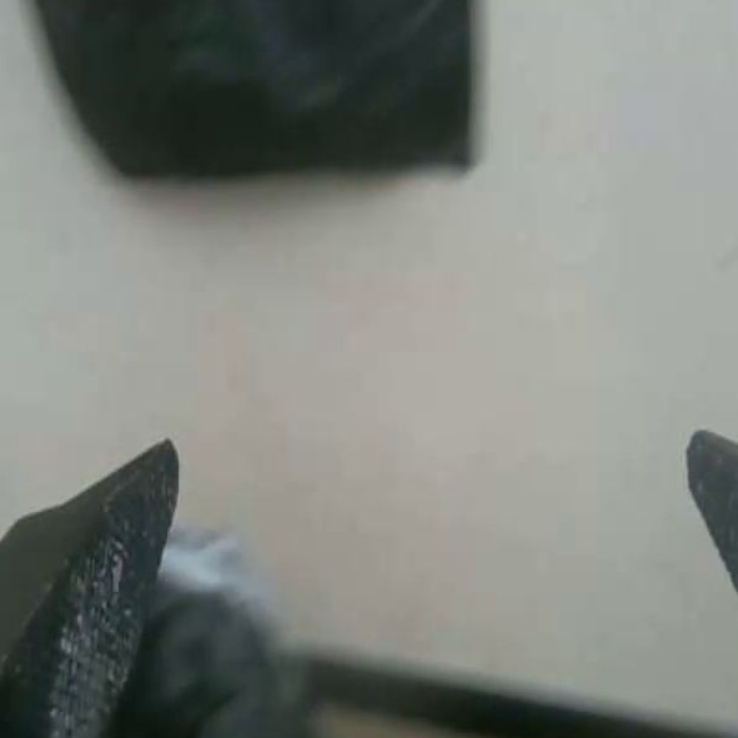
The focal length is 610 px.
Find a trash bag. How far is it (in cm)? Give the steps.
Position in the image: (191, 84)
Edges: (63, 84), (472, 84)
Size in the image = 472 - 63 = 409 px
True size ~ 27.1 cm
Depth = focal length * true size / size in the image = 610 * 27.1 / 409 = 40.4 cm
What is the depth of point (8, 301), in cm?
54.2
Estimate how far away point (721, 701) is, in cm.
54.8
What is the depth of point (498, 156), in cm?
39.4
